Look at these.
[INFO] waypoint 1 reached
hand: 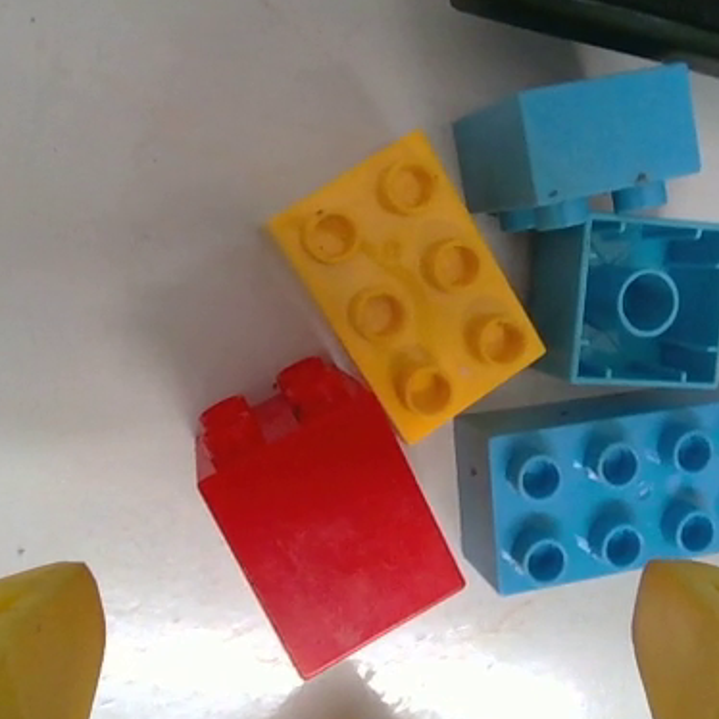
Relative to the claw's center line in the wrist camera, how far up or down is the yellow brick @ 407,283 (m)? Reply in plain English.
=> Should be 0.020 m up.
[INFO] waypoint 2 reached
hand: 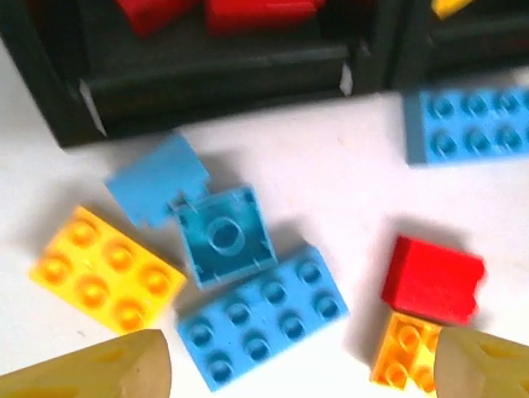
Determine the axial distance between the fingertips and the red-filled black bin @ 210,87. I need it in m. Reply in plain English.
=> Roughly 0.092 m ahead of the tips.
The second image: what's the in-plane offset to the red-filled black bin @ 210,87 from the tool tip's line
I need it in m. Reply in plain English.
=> The move is 0.031 m left and 0.029 m up.
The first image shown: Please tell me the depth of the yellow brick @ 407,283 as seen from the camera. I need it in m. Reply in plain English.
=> Looks like 0.133 m.
